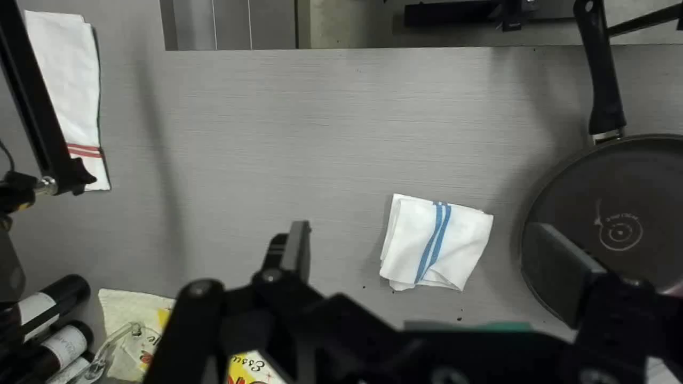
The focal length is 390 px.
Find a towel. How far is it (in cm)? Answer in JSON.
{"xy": [437, 231], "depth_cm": 67.2}
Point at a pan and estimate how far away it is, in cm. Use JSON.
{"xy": [608, 200], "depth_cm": 59.9}
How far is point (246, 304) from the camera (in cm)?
11.0
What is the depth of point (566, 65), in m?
0.57
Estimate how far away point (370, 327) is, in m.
0.09
